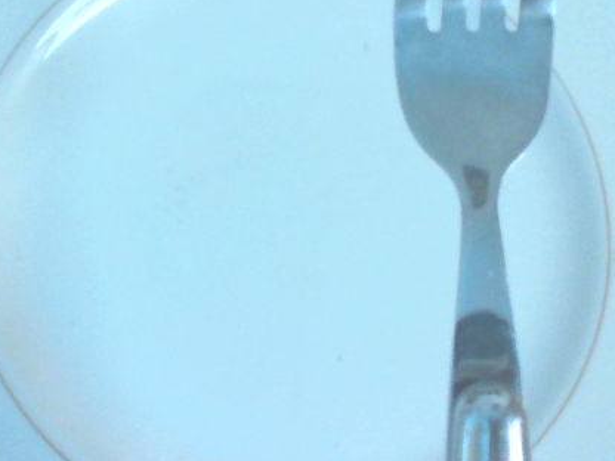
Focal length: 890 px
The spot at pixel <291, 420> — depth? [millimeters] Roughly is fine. Somewhere near 231 mm.
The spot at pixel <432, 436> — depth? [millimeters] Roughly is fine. Somewhere near 236 mm.
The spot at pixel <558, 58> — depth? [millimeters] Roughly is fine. Somewhere near 255 mm.
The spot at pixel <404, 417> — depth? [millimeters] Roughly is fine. Somewhere near 236 mm.
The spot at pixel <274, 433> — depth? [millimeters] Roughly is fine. Somewhere near 229 mm.
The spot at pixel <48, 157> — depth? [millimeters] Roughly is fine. Somewhere near 235 mm.
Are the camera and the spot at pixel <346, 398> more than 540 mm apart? Nope.
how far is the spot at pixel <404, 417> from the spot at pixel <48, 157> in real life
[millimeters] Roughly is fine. Best guess: 116 mm.
